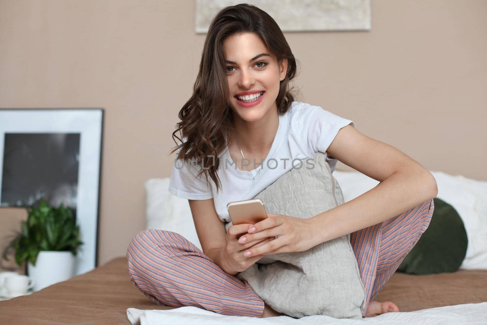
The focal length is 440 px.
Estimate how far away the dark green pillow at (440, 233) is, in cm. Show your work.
Opposite edges: (444, 201), (407, 274)
Physical span: about 32.8 cm
Span in pixels = sqrt((444 - 407)^2 + (274 - 201)^2) = 82 px
Distance from the camera = focal length * physical span / span in pixels = 440 * 32.8 / 82 = 176.0 cm
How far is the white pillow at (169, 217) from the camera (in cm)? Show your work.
Opposite edges: (146, 181), (200, 249)
Physical span: about 41.1 cm
Span in pixels = sqrt((200 - 146)^2 + (249 - 181)^2) = 87 px
Distance from the camera = focal length * physical span / span in pixels = 440 * 41.1 / 87 = 207.9 cm
